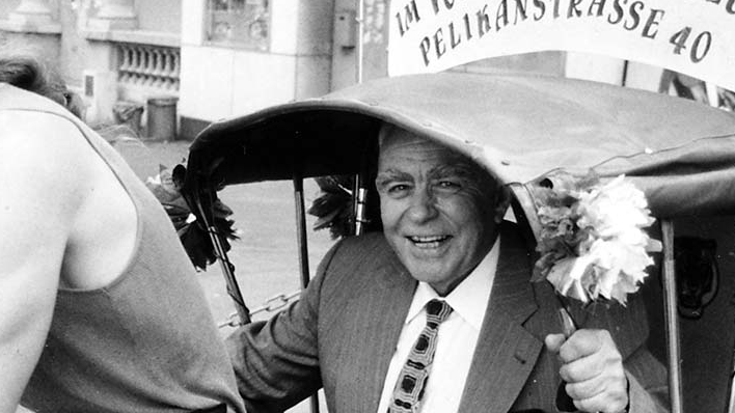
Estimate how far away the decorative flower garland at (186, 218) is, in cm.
323.0
